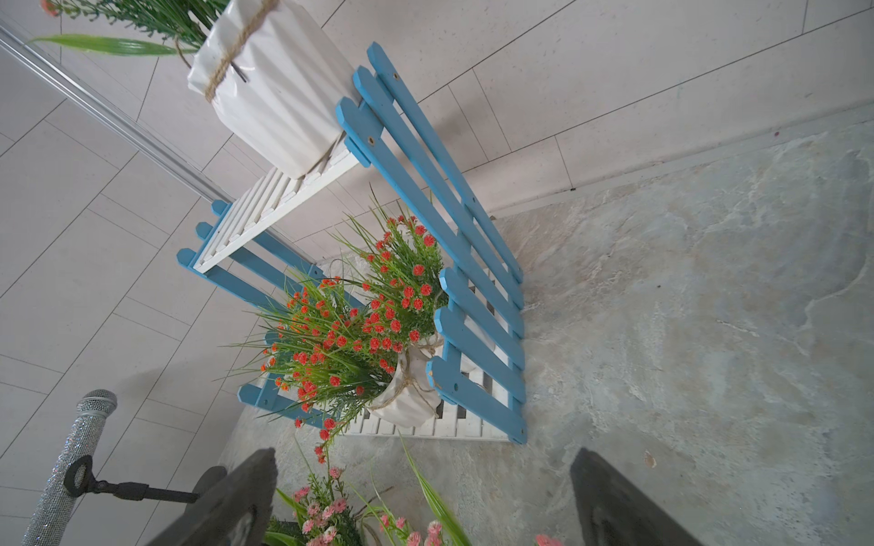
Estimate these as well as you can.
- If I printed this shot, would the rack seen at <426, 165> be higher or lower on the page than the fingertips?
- higher
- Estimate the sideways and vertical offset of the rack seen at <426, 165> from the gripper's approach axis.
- left by 0.001 metres, up by 0.058 metres
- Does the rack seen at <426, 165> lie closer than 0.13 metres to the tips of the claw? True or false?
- false
